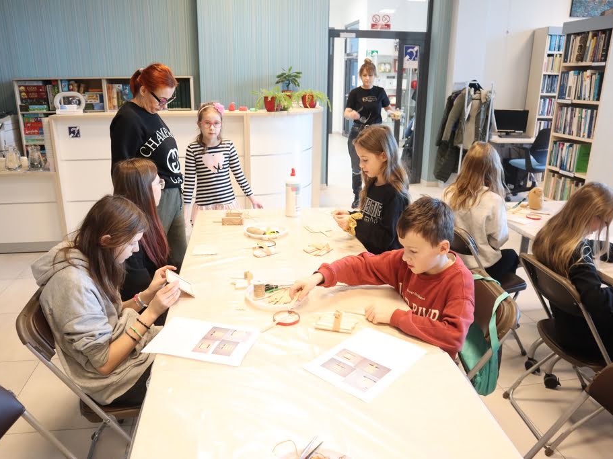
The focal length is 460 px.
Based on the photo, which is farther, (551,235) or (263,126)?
(263,126)

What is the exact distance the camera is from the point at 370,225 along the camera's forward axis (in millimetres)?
2206

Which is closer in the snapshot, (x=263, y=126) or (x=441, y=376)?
(x=441, y=376)

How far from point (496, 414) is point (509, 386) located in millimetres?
272

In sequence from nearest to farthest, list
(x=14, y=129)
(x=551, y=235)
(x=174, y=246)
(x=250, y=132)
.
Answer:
1. (x=551, y=235)
2. (x=174, y=246)
3. (x=250, y=132)
4. (x=14, y=129)

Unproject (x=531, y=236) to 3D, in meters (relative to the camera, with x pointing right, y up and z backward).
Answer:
(1.28, -0.04, -2.66)

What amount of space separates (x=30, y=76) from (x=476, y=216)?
222 inches

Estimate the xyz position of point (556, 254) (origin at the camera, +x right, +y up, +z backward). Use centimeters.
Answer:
(111, -11, -207)

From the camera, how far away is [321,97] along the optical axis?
16.1 ft

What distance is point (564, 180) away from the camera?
495cm

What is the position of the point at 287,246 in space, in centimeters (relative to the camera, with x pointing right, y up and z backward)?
(-9, -8, -223)

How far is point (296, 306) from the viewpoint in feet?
5.33

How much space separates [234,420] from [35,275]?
32.9 inches

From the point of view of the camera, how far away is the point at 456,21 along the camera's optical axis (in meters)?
6.19

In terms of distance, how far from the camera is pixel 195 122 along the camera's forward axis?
4223mm

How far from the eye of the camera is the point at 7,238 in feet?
13.9

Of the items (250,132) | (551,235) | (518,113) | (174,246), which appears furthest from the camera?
(518,113)

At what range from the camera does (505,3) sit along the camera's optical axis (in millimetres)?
6557

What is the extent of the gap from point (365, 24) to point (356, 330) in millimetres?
6089

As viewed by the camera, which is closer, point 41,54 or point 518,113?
point 41,54

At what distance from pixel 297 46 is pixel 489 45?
2886 millimetres

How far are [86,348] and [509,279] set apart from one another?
2.27 m

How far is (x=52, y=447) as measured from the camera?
200cm
